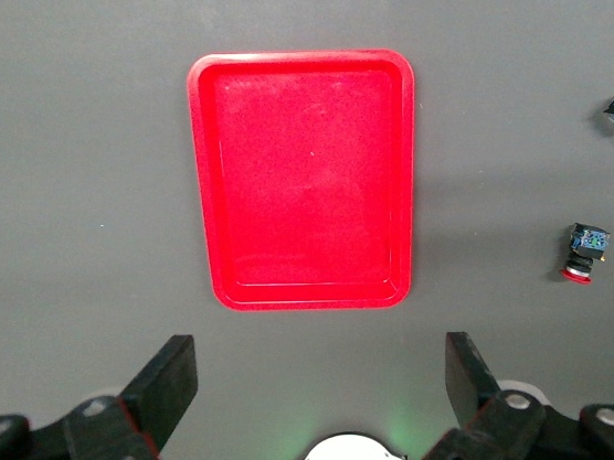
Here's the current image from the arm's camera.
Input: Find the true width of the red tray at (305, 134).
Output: 27 cm
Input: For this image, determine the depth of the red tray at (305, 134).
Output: 54 cm
